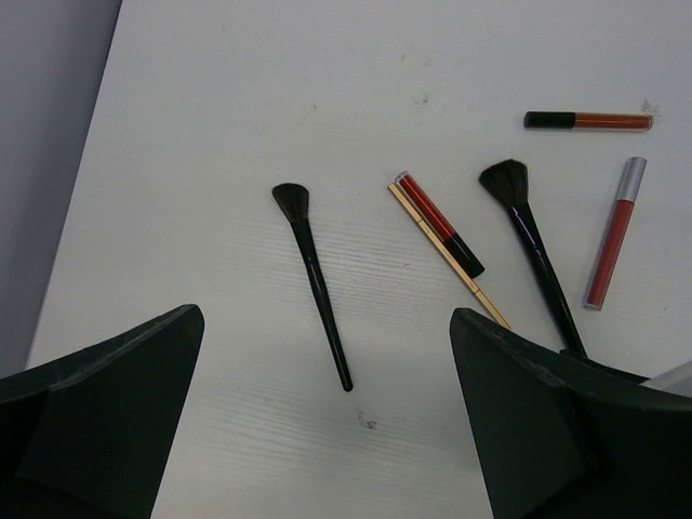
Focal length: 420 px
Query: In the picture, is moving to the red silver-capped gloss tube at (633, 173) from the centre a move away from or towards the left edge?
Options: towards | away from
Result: away from
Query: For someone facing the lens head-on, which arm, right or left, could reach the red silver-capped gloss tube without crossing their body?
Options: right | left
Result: left
